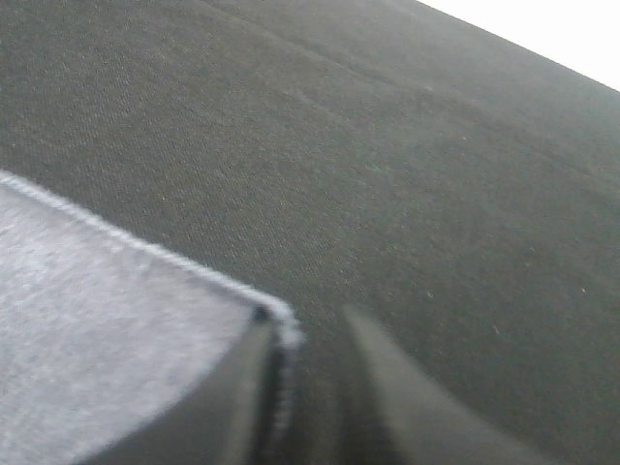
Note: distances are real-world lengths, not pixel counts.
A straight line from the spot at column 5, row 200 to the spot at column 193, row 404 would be 0.199 metres long.
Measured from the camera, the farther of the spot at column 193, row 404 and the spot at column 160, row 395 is the spot at column 160, row 395.
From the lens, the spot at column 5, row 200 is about 0.229 metres away.
